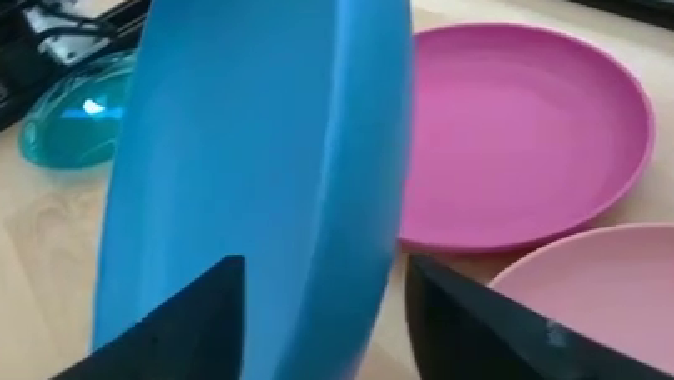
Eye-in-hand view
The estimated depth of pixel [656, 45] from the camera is 0.377 meters.
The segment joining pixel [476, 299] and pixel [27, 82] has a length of 0.503 meters.
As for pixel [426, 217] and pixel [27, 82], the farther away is pixel [27, 82].
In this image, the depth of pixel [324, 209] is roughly 0.078 meters.
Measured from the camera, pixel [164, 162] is 0.203 meters away.
